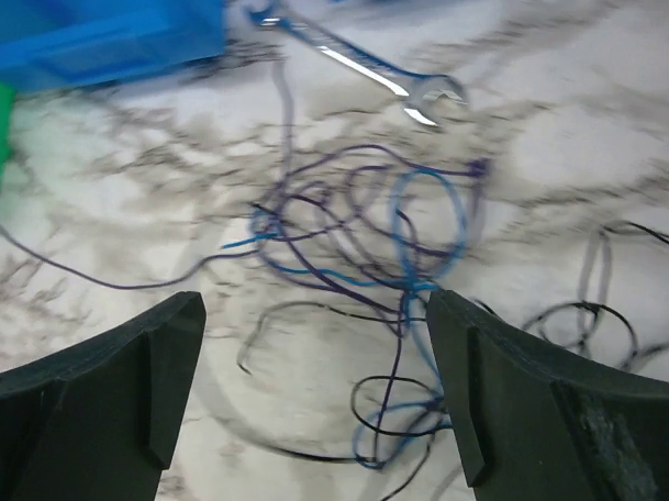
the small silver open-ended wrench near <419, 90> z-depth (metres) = 0.236
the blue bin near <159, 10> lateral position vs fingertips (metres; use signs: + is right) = -0.081
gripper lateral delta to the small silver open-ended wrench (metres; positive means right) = 0.055
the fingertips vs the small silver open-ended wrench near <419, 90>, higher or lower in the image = lower
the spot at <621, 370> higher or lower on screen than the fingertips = lower
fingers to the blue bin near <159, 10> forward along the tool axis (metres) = 0.152
